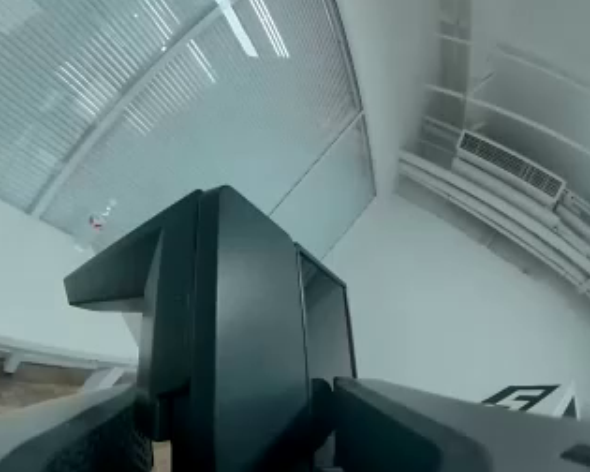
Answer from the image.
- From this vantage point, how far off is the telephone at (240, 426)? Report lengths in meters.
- Depth: 0.08m.
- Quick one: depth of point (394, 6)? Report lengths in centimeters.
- 157cm.
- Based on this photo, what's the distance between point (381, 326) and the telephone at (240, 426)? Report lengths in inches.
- approx 103in
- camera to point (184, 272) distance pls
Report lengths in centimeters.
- I'd estimate 9cm.
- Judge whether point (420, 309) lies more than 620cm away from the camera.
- no
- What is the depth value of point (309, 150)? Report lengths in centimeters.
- That's 177cm.
